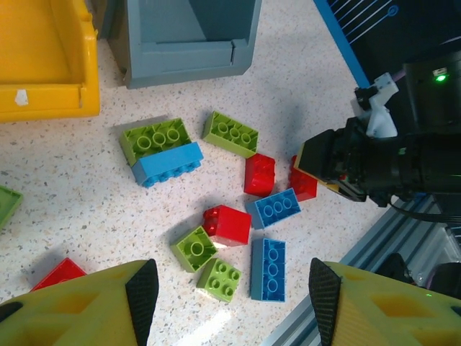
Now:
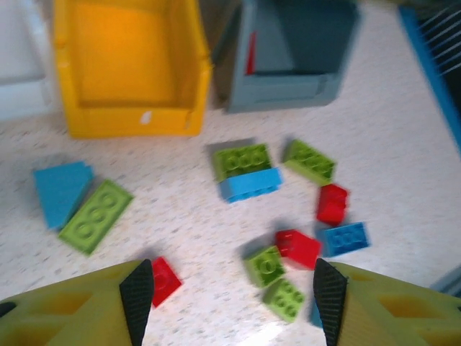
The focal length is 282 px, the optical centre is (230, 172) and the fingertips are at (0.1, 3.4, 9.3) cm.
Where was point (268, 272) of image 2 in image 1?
[198, 254]
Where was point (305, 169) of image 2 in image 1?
[228, 141]
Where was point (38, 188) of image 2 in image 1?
out of view
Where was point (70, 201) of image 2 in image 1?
out of view
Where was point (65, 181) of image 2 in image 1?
out of view
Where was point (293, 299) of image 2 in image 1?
[228, 277]
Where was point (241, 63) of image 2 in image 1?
[136, 27]
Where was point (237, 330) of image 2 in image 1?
[172, 322]
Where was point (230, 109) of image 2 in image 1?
[132, 82]
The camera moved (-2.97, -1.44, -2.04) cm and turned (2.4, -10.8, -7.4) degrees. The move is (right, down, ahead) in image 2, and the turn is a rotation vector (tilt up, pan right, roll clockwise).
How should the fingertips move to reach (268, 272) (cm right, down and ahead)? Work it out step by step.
In image 1: (198, 254)
Lens distortion: small
Corrected for the turn = (198, 254) rotated by (-2.4, 10.8, 7.4) degrees = (240, 265)
Parallax in x = 240 - 268 = -28 px
Pixels from centre = 240 - 230 = 10 px
Depth = (focal length * move right - pixels from centre * move ahead) / parallax = (282 * (-2.97) - 10 * (-2.04)) / (-28) = (-837.54 - (-20.4)) / (-28) = -817.14 / (-28) = 29.2 cm
Right of the camera = (x - centre x) * depth / focal length = (268 - 230) * 29.2 / 282 = 3.9 cm
Down from the camera = (y - centre y) * depth / focal length = (272 - 172) * 29.2 / 282 = 10.4 cm
Offset = (right, down, depth) - fingertips = (3.9, 10.4, 29.2) - (0.1, 3.4, 9.3) = (3.8, 7.0, 19.9) cm
Would the fingertips close on that exact spot? no
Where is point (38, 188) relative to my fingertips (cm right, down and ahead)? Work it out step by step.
In image 1: out of view, so can't triangulate
Depth by eye: about 21.7 cm
Right of the camera: about -15.0 cm
Down from the camera: about 1.2 cm
Offset = (right, down, depth) - fingertips = (-15.0, 1.2, 21.7) - (0.1, 3.4, 9.3) = (-15.1, -2.2, 12.4) cm
Would the fingertips close on that exact spot? no
